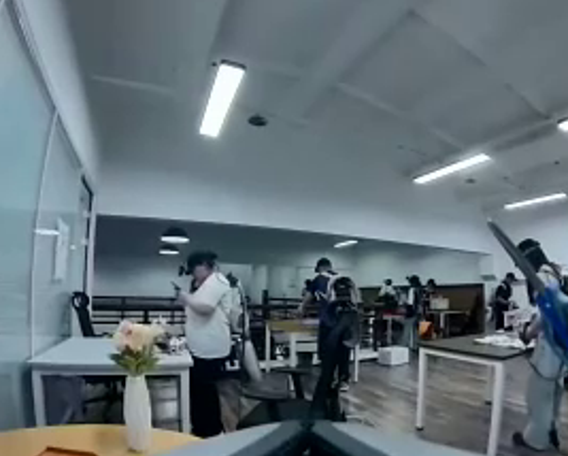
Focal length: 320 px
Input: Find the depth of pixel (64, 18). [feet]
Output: About 5.6 ft
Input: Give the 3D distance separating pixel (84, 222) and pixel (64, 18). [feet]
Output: About 7.3 ft
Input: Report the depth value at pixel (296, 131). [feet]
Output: About 16.7 ft
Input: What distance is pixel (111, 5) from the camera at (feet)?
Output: About 8.0 ft
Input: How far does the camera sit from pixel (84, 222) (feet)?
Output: About 10.9 ft
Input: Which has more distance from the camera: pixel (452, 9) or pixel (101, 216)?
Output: Pixel (101, 216)
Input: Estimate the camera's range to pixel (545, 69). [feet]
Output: About 10.0 ft
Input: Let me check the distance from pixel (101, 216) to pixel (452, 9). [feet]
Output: About 15.0 ft
